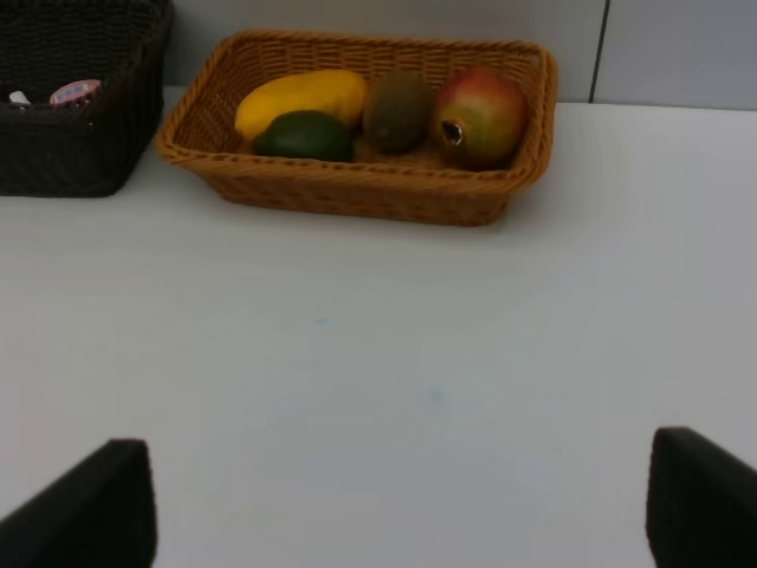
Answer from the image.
Input: What is the distance between the camera and the orange-tan basket?
Output: about 0.54 metres
Input: I need the length of the orange-tan basket.
Output: about 0.30 metres
